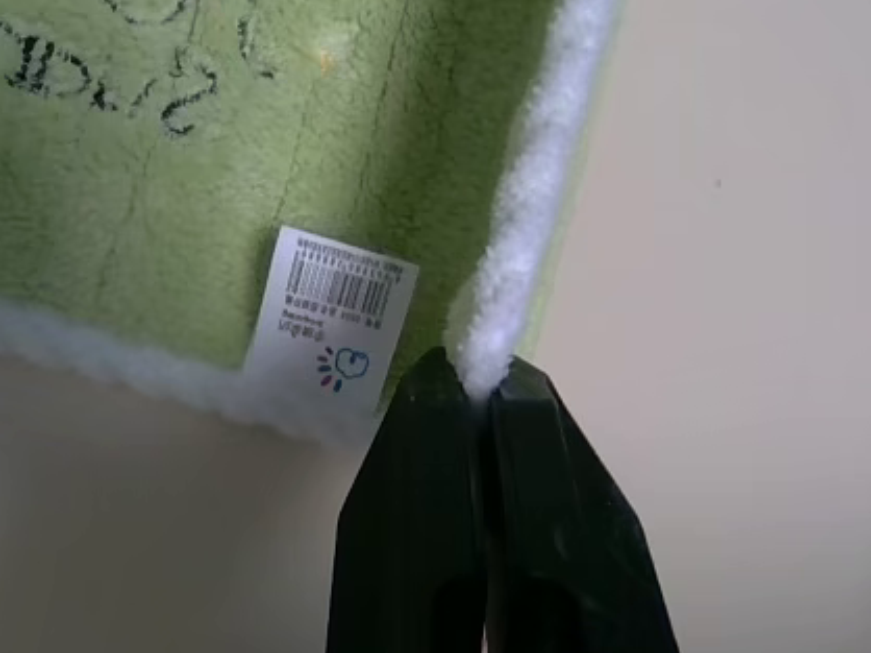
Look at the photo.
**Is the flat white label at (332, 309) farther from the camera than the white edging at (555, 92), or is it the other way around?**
The flat white label is farther.

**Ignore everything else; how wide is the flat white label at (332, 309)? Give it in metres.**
Looks like 0.023 metres.

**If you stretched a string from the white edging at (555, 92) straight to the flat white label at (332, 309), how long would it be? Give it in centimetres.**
4.9 centimetres or so.

